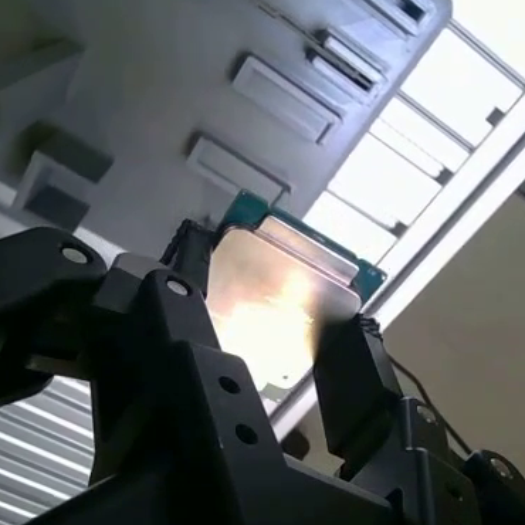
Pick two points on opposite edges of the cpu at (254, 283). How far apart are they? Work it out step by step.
Real size ≈ 3.5 cm
Opposite edges: (215, 250), (317, 335)
Apparent size = √((317 - 215)² + (335 - 250)²) = 133 px
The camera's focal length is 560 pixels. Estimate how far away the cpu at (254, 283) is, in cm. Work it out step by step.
Depth = focal length × real size / apparent size = 560 × 3.5 / 133 = 14.7 cm
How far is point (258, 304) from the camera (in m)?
0.144
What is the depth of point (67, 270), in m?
0.100
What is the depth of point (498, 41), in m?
0.284
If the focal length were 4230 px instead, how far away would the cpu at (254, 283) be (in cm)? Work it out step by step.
Depth = focal length × real size / apparent size = 4230 × 3.5 / 133 = 111.3 cm
